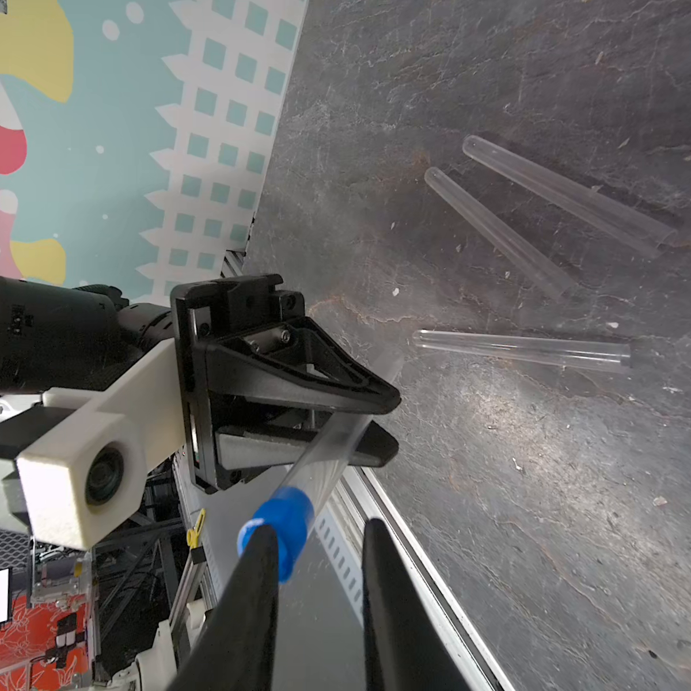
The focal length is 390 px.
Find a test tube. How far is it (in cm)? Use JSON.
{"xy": [606, 214], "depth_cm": 21.7}
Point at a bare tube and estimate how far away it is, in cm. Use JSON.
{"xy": [549, 351], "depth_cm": 24.2}
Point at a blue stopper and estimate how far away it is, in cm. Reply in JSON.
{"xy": [284, 512], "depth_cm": 9.7}
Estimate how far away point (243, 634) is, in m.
0.07
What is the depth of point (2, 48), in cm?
45.7
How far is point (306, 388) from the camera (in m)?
0.16
